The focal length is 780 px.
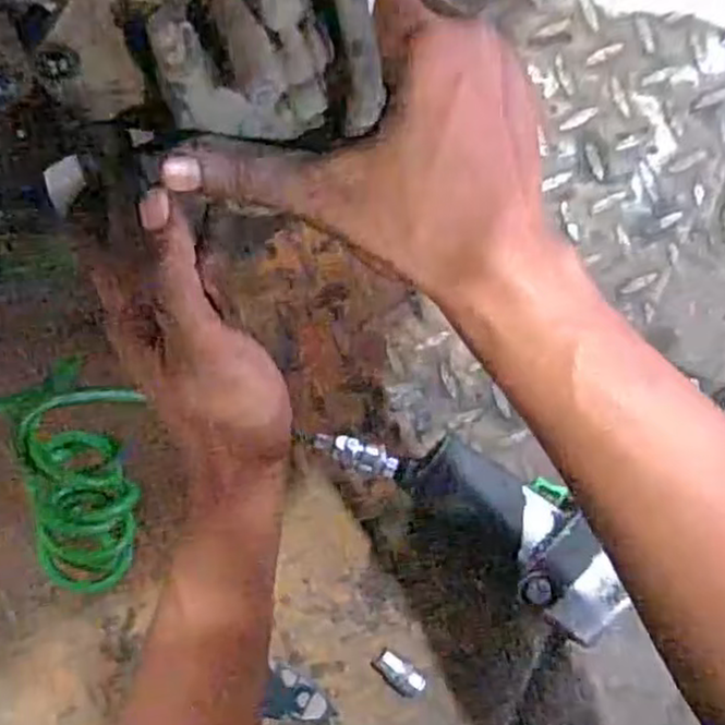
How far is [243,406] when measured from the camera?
0.988ft

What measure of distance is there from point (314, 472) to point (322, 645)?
0.133m

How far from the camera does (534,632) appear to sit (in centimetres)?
57.8

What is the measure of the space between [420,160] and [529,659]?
41.8 centimetres

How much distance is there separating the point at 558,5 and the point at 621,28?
0.047 meters

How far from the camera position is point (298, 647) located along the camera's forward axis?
563mm

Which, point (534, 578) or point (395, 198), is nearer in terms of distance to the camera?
point (395, 198)

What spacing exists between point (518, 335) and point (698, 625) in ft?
0.429

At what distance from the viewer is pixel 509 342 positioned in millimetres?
312

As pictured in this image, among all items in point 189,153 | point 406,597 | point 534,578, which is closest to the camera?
point 189,153

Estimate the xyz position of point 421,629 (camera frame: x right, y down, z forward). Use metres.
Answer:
(0.044, 0.206, 0.573)

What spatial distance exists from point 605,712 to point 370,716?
0.593ft

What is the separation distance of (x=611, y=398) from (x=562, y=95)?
0.355 meters

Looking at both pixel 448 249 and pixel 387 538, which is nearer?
pixel 448 249

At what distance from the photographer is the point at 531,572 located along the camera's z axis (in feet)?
1.720

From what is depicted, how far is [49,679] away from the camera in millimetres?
548

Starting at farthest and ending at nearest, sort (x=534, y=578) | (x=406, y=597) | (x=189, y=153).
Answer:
(x=406, y=597)
(x=534, y=578)
(x=189, y=153)

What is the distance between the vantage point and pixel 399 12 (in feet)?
1.019

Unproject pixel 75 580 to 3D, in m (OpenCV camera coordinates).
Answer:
(-0.184, 0.141, 0.473)

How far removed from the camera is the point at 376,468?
0.544 meters

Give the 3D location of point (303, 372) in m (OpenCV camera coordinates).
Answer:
(-0.045, 0.011, 0.583)

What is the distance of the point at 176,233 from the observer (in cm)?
29.7

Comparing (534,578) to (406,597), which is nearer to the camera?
(534,578)
